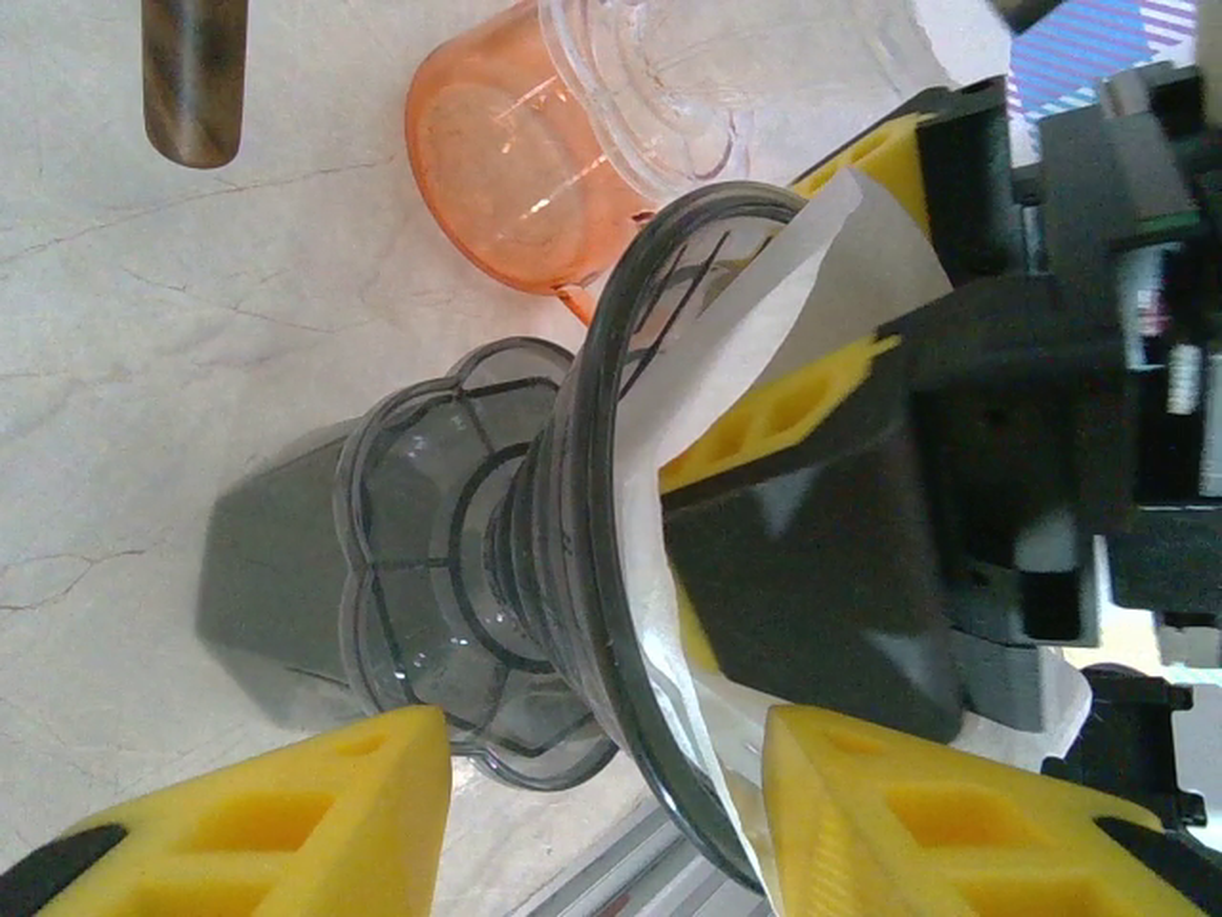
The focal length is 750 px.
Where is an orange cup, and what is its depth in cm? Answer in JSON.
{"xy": [506, 163], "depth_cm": 26.2}
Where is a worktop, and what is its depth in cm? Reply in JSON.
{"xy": [153, 383], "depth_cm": 20.7}
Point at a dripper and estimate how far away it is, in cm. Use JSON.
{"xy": [440, 554], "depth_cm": 14.7}
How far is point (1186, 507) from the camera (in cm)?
8.3
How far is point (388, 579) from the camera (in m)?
0.140
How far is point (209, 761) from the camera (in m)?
0.200
